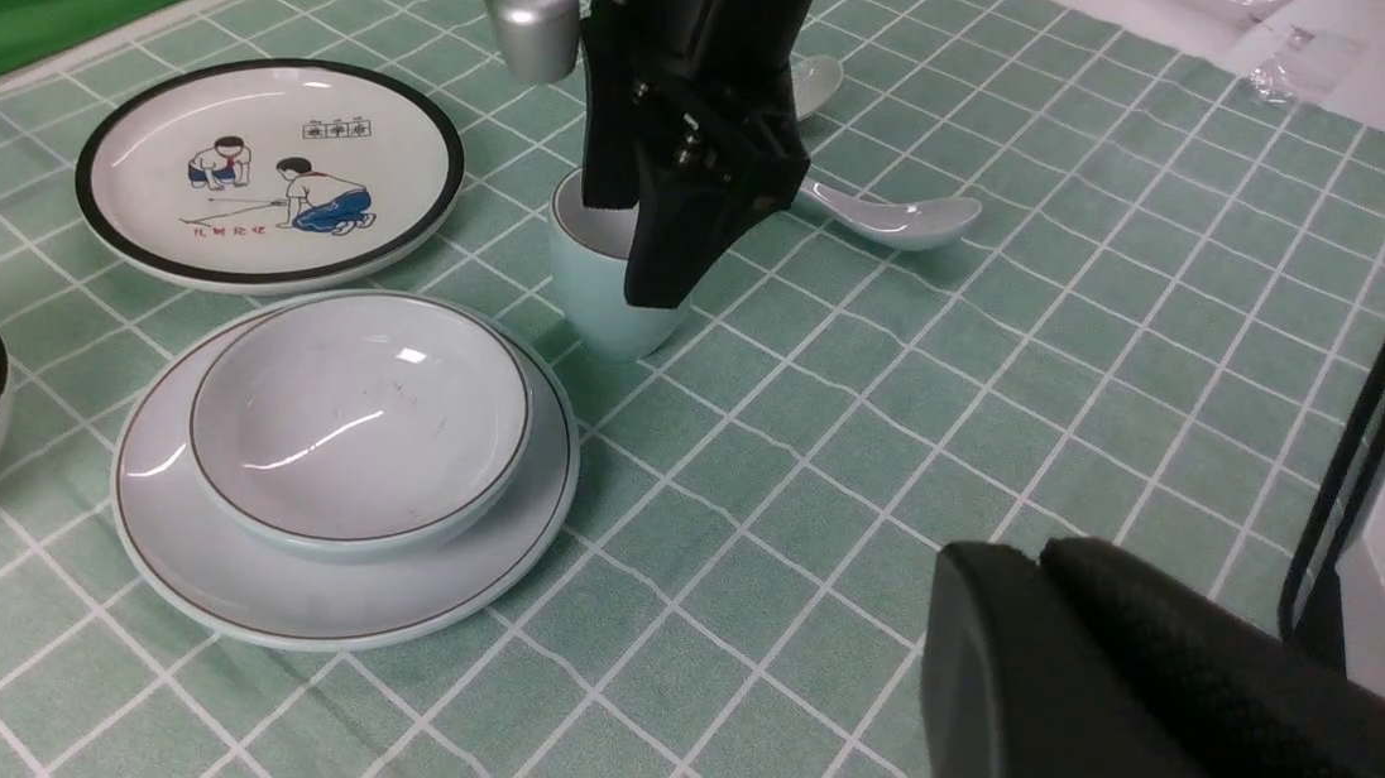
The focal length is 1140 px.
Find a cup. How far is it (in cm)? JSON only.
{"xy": [621, 327], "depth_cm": 50.9}
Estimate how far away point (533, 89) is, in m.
0.683
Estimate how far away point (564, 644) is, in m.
0.422
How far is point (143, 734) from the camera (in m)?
0.389
